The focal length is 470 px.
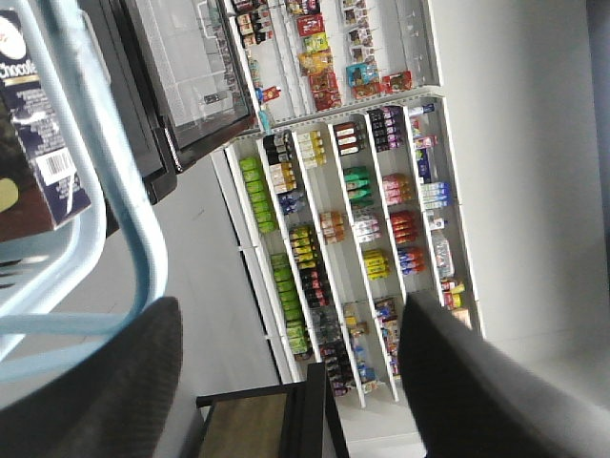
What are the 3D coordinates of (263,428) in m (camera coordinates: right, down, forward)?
(-0.147, 1.084, 2.323)

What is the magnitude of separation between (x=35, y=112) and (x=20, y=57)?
0.03m

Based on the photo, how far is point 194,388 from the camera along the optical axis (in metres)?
2.70

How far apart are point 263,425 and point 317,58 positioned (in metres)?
2.85

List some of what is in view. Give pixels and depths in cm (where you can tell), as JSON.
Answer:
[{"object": "cookies", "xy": [39, 143], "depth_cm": 25.9}, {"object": "basket stand stocked shelves", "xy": [354, 218]}]

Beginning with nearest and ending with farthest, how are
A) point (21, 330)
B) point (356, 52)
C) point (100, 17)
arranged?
point (21, 330), point (100, 17), point (356, 52)

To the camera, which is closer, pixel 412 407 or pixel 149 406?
pixel 149 406

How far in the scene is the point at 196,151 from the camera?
3.346ft

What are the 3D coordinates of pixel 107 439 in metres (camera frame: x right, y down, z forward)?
(-0.028, 0.035, 0.071)

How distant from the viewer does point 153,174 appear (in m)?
0.78

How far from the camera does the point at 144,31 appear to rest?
0.88 metres

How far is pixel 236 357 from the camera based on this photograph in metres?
3.49

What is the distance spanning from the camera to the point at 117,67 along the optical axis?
0.77 meters

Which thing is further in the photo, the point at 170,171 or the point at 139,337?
the point at 170,171

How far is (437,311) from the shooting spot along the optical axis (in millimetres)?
106

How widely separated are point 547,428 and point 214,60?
1.34 m

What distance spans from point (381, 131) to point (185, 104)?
9.882 feet

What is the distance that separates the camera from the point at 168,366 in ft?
0.34
